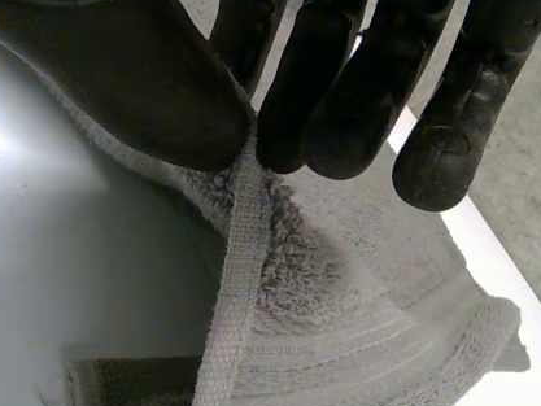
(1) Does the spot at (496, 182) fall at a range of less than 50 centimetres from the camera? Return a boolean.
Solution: false
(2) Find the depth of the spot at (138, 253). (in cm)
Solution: 18.3
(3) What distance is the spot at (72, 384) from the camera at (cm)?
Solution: 14.1
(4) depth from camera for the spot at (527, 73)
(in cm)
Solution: 63.3
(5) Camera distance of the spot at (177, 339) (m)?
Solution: 0.174
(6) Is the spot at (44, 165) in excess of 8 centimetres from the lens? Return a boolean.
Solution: true
